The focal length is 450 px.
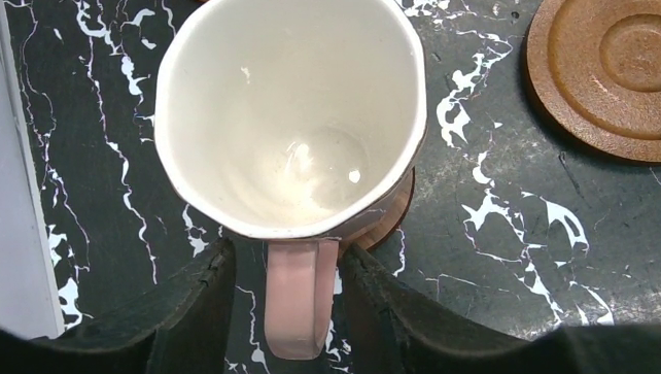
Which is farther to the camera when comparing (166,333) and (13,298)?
(13,298)

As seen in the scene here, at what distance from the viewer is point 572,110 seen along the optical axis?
0.735ft

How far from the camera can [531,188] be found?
0.756ft

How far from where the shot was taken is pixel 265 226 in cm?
12.2

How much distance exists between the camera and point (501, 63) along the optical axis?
0.800ft

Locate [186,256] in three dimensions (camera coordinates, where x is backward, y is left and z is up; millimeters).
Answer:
(-246, 82, -39)

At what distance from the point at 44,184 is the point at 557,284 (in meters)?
0.30

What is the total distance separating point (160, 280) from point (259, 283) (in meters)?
0.06

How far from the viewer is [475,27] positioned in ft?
0.82

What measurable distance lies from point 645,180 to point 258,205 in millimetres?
186

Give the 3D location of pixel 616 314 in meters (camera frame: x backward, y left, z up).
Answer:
(-0.216, -0.133, -0.060)

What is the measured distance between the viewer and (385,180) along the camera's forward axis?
11.8 cm

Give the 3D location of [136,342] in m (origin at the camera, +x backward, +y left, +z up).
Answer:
(-0.062, 0.029, -0.023)

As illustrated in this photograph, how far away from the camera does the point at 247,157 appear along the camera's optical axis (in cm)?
17.5

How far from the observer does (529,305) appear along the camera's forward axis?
0.22 meters

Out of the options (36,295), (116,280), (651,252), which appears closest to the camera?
(651,252)

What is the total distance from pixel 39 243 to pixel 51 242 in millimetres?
19

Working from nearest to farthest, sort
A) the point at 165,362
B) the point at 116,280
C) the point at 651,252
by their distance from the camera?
the point at 165,362, the point at 651,252, the point at 116,280

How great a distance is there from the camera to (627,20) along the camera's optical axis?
23.3 centimetres

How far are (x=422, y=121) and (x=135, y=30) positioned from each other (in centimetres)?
23.3

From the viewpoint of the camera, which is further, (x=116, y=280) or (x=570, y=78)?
(x=116, y=280)

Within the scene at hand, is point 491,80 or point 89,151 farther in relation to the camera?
point 89,151
